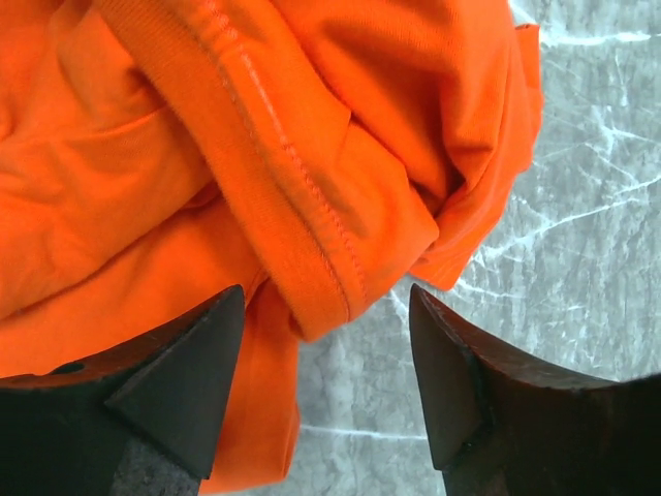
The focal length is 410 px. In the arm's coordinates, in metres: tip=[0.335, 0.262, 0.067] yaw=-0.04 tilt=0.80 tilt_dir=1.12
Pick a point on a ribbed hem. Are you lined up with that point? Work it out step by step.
Ribbed hem: at (300, 248)
Where the gripper would land if lowered straight down: (323, 296)
Error right in the picture ≈ -0.014 m
Error up in the picture ≈ 0.021 m
Picture right, in the arm's axes = (cos(yaw), sin(yaw)) = (cos(-0.04), sin(-0.04)) = (0.999, -0.040)
Picture up, in the arm's axes = (-sin(yaw), cos(yaw)) = (0.040, 0.999)
Move = error right · picture right + error up · picture up = -0.014 · (0.999, -0.040) + 0.021 · (0.040, 0.999) = (-0.013, 0.022) m
Target = tip + move = (0.335, 0.262) + (-0.013, 0.022) = (0.322, 0.284) m
Distance to move = √((-0.013)² + 0.022²) = 0.026 m
Lined up (within 0.02 m)? 0.026 ≥ 0.02, so no
